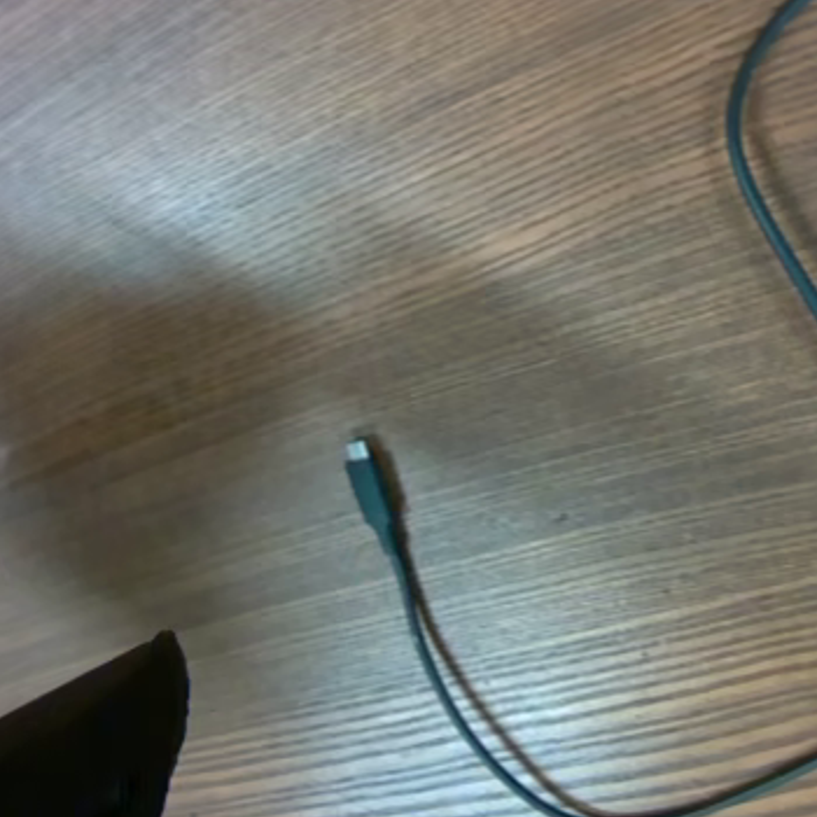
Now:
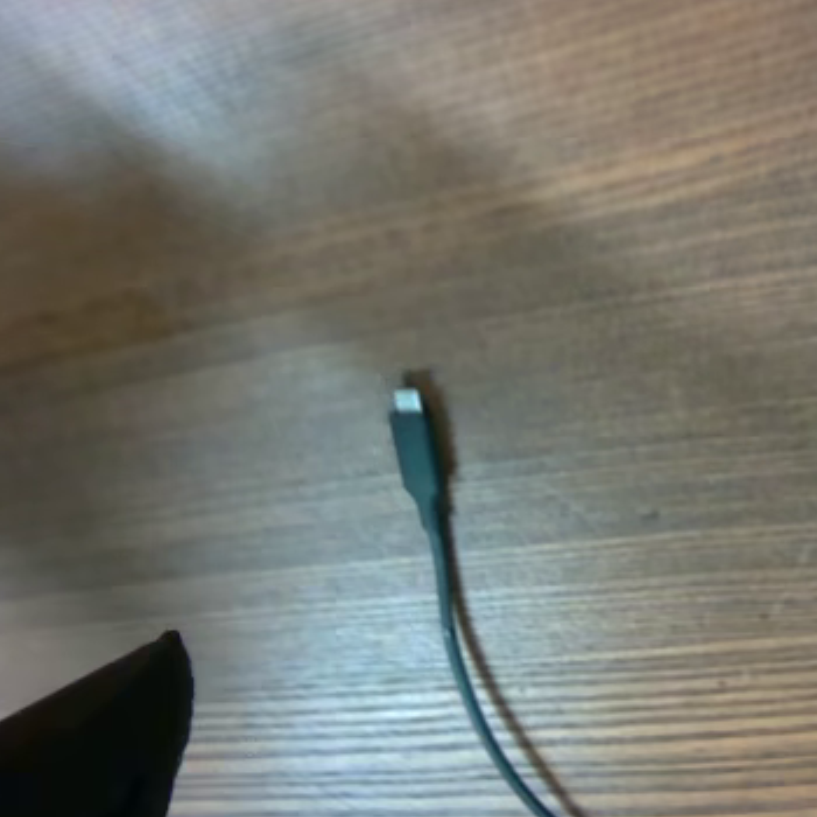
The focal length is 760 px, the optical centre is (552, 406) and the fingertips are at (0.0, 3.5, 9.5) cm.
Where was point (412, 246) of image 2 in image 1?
[344, 329]
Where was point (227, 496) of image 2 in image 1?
[233, 548]
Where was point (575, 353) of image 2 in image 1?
[479, 395]
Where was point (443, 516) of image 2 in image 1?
[400, 541]
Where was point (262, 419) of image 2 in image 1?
[251, 482]
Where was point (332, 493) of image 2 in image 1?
[313, 535]
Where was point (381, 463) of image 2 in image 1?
[346, 505]
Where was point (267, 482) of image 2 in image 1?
[262, 533]
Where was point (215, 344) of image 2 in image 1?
[208, 427]
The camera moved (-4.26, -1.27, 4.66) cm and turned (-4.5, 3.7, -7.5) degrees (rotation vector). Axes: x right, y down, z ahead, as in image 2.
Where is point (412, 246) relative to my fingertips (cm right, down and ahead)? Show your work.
In image 1: (344, 329)
Lens distortion: small
Without the rotation = (344, 329) rotated by (4.5, -3.7, 7.5) degrees = (304, 235)
Parallax in x = 304 - 412 = -108 px
Pixels from centre = 304 - 552 = -248 px
Depth = (focal length · move right - pixels from centre · move ahead) / parallax = (760 · (-4.26) - (-248) · 4.66) / (-108) = (-3237.6 - (-1155.68)) / (-108) = -2081.92 / (-108) = 19.3 cm
Right of the camera = (x - centre x) · depth / focal length = (412 - 552) · 19.3 / 760 = -3.6 cm
Down from the camera = (y - centre y) · depth / focal length = (246 - 406) · 19.3 / 760 = -4.1 cm
Offset = (right, down, depth) - fingertips = (-3.6, -4.1, 19.3) - (0.0, 3.5, 9.5) = (-3.6, -7.6, 9.8) cm
Would the fingertips close on that exact spot? no
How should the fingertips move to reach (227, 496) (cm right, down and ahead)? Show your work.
In image 1: (233, 548)
Lens distortion: small
Without the rotation = (233, 548) rotated by (4.5, -3.7, 7.5) degrees = (165, 444)
Parallax in x = 165 - 227 = -62 px
Pixels from centre = 165 - 552 = -387 px
Depth = (focal length · move right - pixels from centre · move ahead) / parallax = (760 · (-4.26) - (-387) · 4.66) / (-62) = (-3237.6 - (-1803.42)) / (-62) = -1434.18 / (-62) = 23.1 cm
Right of the camera = (x - centre x) · depth / focal length = (227 - 552) · 23.1 / 760 = -9.9 cm
Down from the camera = (y - centre y) · depth / focal length = (496 - 406) · 23.1 / 760 = 2.7 cm
Offset = (right, down, depth) - fingertips = (-9.9, 2.7, 23.1) - (0.0, 3.5, 9.5) = (-9.9, -0.8, 13.6) cm
Would the fingertips close on that exact spot? no
